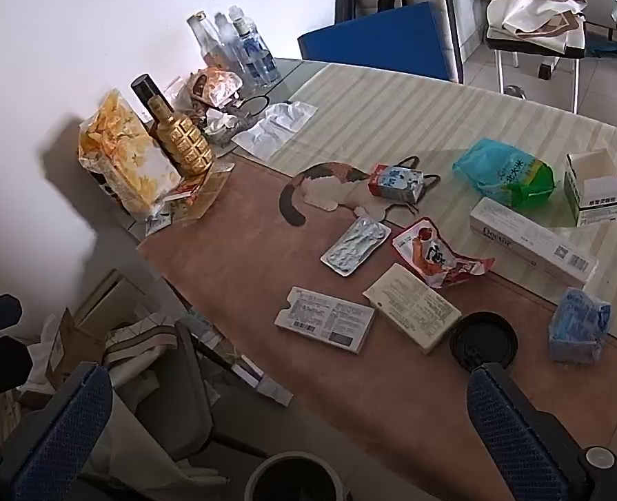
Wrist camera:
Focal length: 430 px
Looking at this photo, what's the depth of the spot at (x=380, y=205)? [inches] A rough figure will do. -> around 30 inches
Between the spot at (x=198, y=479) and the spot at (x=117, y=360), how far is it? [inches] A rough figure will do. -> around 15 inches
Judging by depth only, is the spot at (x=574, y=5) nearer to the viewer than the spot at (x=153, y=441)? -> no
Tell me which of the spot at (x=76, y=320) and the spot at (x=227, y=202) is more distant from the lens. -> the spot at (x=76, y=320)
